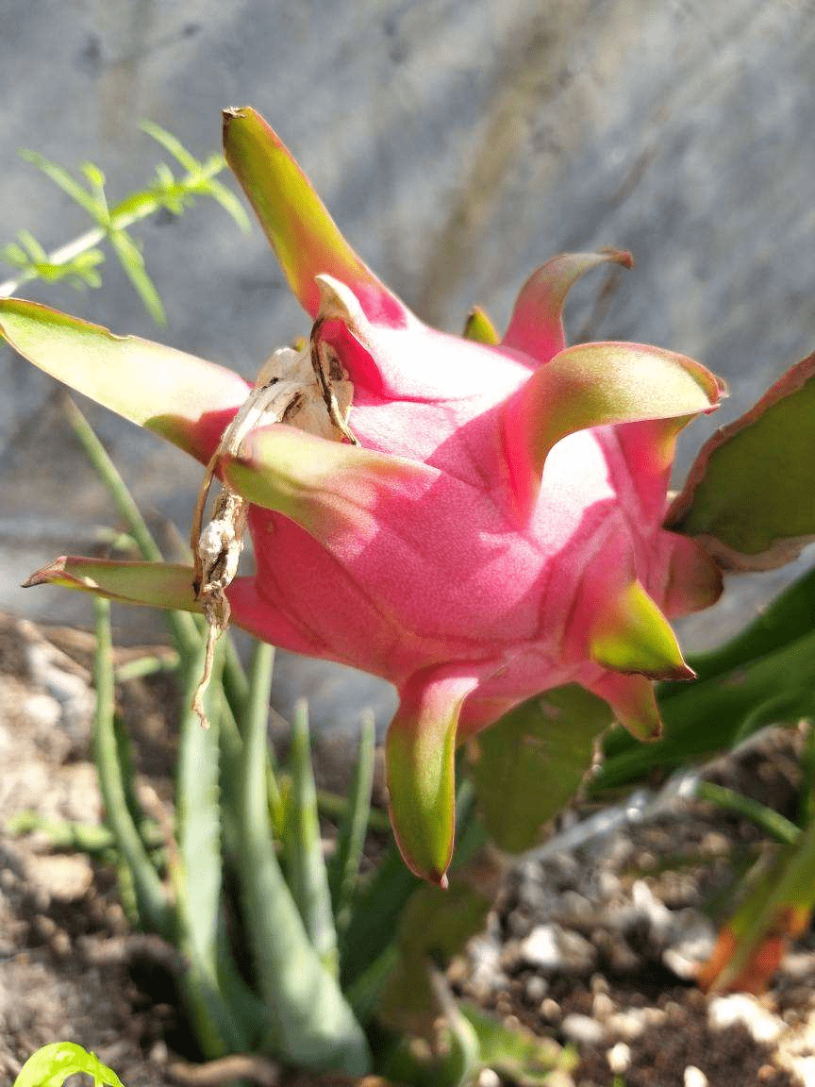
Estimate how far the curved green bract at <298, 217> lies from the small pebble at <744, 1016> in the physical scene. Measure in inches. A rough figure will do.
About 13 inches.
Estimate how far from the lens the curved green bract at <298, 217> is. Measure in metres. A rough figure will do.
0.31 metres.
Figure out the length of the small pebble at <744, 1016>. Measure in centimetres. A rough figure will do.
3 centimetres or so.
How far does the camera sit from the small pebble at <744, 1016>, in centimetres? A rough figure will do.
51 centimetres or so.
